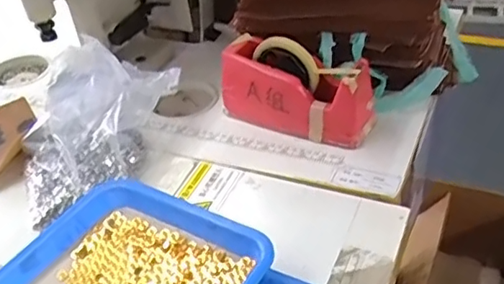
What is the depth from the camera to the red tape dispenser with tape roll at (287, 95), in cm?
74.6
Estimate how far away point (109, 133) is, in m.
0.62
